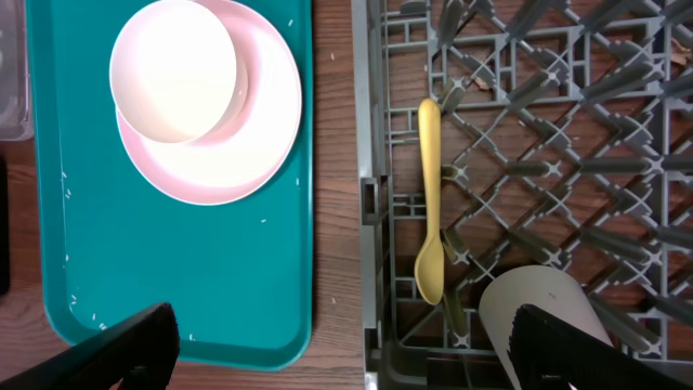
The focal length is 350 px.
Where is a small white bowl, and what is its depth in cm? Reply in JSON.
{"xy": [179, 74], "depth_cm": 33.8}
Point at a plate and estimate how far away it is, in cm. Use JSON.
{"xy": [208, 171], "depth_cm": 34.0}
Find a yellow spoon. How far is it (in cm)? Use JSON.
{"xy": [429, 265], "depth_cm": 26.3}
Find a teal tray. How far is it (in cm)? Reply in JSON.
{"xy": [141, 249], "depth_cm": 36.5}
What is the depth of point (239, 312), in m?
0.348
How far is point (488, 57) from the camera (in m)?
0.270
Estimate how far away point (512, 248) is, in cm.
28.9
